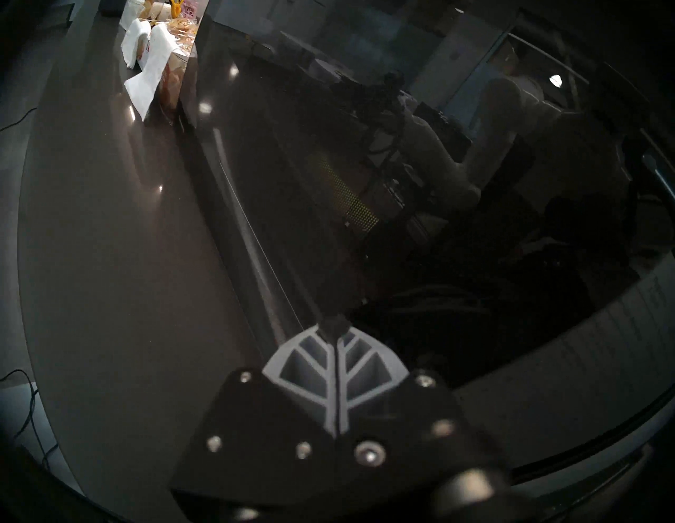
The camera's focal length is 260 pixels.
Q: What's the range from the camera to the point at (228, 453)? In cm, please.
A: 4.9 centimetres.
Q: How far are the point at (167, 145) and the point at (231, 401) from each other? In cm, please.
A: 38.1 centimetres.
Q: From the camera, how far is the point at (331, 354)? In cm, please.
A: 9.1 centimetres.
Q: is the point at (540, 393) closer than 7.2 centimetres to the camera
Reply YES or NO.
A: NO.
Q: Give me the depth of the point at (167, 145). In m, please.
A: 0.324 metres.
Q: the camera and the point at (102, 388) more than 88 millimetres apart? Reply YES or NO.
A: YES.
